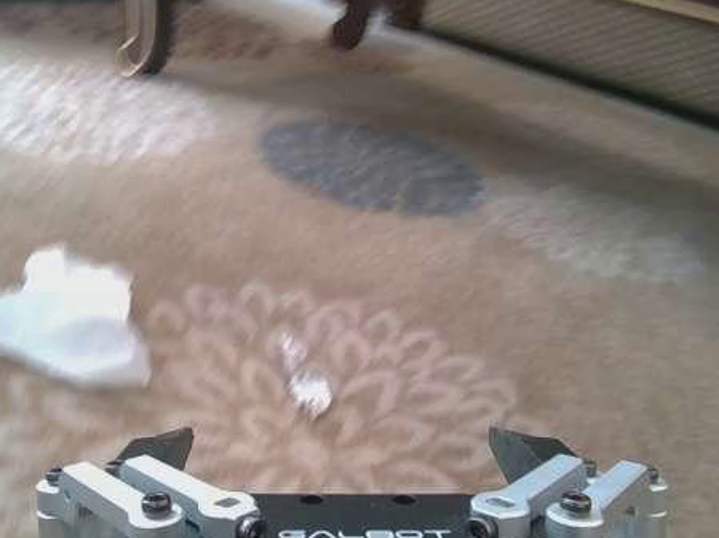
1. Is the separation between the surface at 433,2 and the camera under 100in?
Yes.
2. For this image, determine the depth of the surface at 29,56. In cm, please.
Roughly 109.0cm.
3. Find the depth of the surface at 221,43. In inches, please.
Roughly 56.9in.
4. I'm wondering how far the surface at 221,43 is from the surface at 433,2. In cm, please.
Roughly 79.0cm.
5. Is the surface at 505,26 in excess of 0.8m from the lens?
Yes.
